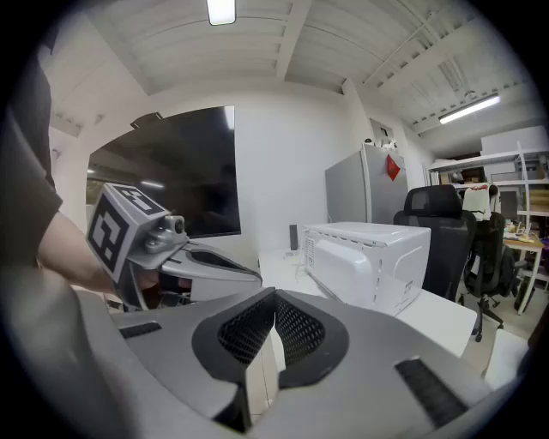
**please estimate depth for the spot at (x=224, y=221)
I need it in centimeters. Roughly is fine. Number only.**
60

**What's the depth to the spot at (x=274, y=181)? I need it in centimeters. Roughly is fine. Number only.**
114

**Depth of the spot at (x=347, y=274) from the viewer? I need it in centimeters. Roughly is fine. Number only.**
30

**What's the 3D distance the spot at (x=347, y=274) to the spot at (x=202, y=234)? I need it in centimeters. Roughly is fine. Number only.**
62

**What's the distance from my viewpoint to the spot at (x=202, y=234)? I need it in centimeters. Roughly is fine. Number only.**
58

